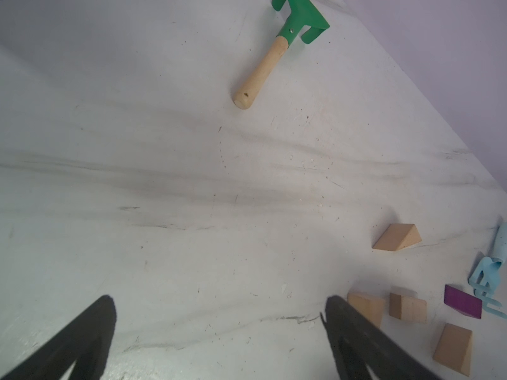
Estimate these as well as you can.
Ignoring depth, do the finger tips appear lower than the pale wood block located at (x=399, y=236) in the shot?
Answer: Yes.
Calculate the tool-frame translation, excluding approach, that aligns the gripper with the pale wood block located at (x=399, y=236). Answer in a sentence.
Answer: Move 23.9 cm to the right and 9.8 cm down.
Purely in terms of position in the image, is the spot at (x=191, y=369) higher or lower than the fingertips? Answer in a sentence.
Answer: The spot at (x=191, y=369) is lower in the image.
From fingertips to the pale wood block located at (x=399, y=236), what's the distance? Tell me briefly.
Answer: Estimated at 30.7 cm.
